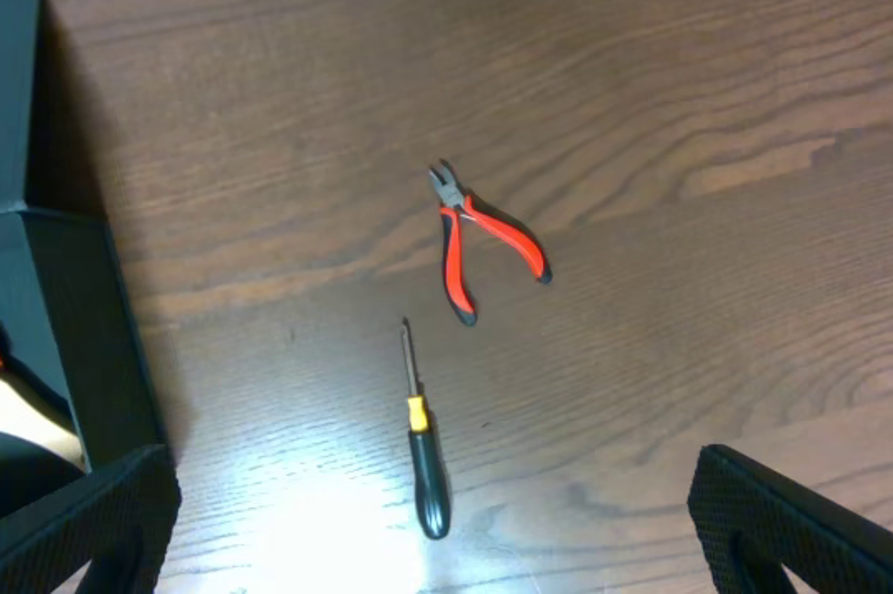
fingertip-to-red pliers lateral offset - Right 1.7 cm.
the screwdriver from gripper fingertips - 29.2 cm.
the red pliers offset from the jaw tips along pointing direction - 28.6 cm.
